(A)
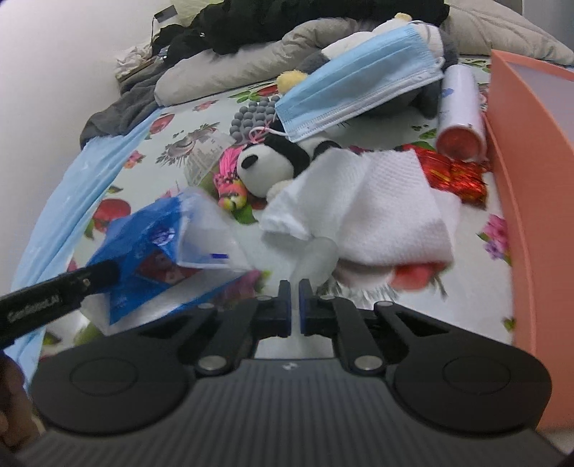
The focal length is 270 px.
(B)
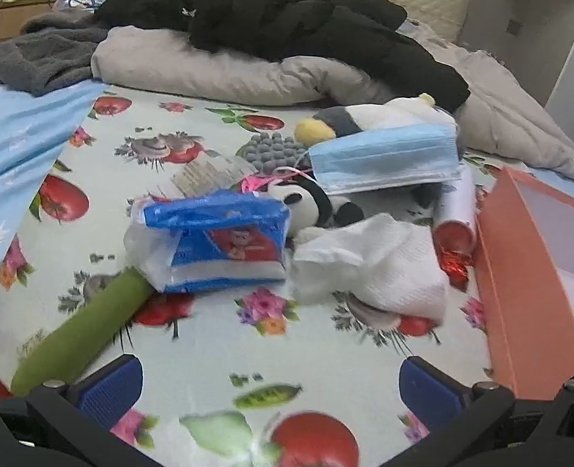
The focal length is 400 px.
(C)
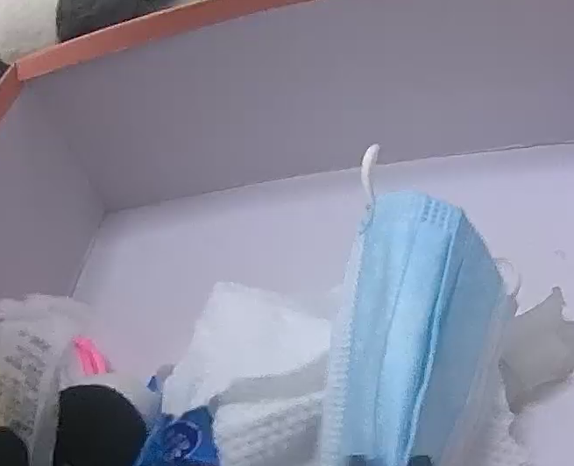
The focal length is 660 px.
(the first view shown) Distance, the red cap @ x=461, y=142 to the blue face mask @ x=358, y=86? Around 12.2 centimeters.
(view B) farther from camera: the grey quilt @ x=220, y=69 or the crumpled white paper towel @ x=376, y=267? The grey quilt.
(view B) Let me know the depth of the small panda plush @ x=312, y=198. Around 42.4 centimeters.
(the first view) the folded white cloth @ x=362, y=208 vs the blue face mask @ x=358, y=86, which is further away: The blue face mask.
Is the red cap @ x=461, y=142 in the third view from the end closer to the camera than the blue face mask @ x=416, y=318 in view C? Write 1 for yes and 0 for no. 0
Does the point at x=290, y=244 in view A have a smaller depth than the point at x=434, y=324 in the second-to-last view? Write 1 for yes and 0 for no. 1
